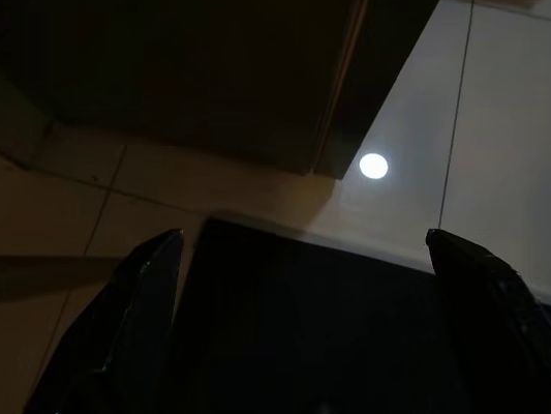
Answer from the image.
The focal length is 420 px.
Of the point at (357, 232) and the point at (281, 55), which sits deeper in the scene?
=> the point at (357, 232)
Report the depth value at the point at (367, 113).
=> 45.8 centimeters
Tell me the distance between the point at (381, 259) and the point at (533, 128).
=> 40.1 centimeters
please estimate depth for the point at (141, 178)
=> 76.1 centimeters
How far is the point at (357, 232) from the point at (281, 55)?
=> 39.2 centimeters
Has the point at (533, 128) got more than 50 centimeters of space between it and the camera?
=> yes
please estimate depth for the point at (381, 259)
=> 69.6 centimeters
